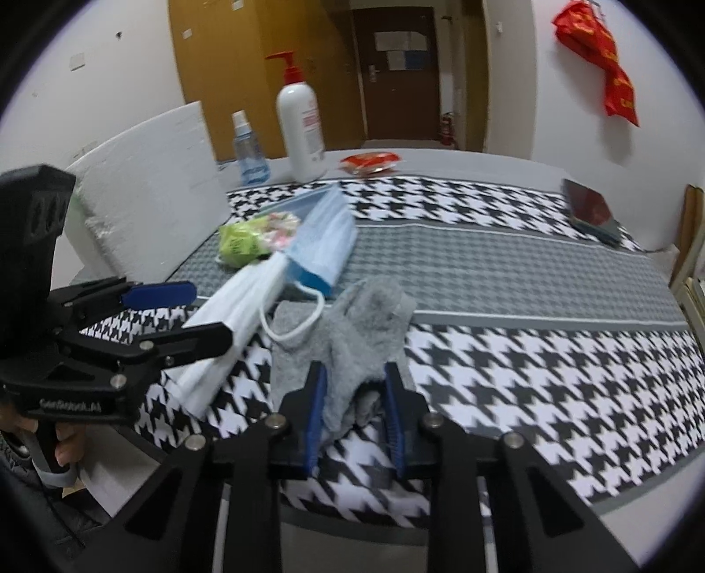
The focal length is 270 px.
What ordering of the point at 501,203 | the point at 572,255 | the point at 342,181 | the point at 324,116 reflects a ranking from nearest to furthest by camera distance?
the point at 572,255 → the point at 501,203 → the point at 342,181 → the point at 324,116

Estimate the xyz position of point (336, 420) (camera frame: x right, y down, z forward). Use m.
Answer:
(-0.008, 0.057, 0.119)

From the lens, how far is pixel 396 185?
31.1 centimetres

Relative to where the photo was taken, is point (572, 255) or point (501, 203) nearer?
point (572, 255)

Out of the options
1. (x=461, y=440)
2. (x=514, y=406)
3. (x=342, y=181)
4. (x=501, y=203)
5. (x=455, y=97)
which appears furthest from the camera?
(x=455, y=97)

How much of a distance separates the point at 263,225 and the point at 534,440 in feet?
0.817

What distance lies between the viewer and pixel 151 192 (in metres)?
0.191

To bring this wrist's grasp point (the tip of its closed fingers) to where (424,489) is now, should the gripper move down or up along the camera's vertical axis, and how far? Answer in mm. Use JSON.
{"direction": "down", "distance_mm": 49}

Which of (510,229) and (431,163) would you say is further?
(431,163)

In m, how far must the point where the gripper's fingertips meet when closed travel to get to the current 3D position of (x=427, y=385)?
0.040

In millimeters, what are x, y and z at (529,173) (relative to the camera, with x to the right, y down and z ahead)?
(286, -204, 333)

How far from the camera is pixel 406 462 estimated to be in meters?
0.064

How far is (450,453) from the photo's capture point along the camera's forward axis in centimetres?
6.2

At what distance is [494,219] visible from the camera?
24.0 centimetres

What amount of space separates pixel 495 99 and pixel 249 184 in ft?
5.796

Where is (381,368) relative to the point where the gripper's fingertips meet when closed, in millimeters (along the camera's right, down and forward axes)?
(14, 0, 11)

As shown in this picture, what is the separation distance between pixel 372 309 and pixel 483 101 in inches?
109.11

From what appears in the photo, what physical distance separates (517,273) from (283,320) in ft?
0.581

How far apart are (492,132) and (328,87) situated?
139.7 centimetres

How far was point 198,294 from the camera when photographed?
21.2cm

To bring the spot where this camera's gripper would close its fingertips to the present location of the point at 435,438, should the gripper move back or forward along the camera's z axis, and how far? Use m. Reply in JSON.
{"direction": "back", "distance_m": 0.059}

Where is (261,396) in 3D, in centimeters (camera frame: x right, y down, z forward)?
(-5.2, 5.5, 14.0)

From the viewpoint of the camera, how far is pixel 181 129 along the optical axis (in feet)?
0.644

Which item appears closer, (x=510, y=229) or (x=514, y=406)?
(x=514, y=406)

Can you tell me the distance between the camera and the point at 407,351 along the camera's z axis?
0.496 feet

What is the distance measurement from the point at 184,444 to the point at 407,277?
0.172 meters

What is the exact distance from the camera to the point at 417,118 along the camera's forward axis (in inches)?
117.42
